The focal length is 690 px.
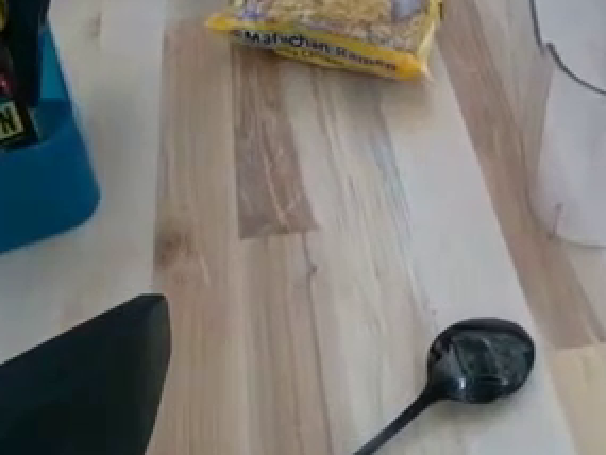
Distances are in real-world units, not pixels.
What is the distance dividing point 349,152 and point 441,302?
107 mm

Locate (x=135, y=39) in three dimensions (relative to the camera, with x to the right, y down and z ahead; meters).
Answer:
(-0.111, -0.126, 0.463)

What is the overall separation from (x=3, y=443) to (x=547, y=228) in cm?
31.3

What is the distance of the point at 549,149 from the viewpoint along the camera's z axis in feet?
0.97

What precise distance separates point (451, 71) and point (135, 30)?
0.703 ft

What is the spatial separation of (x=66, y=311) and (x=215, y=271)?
0.239 ft

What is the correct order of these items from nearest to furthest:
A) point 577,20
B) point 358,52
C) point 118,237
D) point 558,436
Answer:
point 558,436 < point 118,237 < point 358,52 < point 577,20

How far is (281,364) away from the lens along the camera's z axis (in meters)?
0.31

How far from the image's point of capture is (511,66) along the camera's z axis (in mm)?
415

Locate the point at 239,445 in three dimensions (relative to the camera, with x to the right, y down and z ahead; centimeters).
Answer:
(-2.6, 9.0, 29.0)

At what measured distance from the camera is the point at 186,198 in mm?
375

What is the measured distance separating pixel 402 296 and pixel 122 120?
0.670ft

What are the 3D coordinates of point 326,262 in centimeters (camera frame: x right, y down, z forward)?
(1.2, 1.7, 34.1)

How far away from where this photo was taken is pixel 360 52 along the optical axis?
0.39m

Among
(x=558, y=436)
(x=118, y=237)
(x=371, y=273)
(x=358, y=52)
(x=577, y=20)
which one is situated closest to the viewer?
(x=558, y=436)

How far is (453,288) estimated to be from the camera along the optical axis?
326 millimetres

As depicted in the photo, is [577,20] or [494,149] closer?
[494,149]

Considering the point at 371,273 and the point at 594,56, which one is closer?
the point at 371,273

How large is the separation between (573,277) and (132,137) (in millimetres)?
255

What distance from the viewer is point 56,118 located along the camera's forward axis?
0.34 m

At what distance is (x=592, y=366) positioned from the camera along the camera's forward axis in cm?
29.4

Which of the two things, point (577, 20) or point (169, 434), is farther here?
point (577, 20)

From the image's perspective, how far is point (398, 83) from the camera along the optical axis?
1.361ft
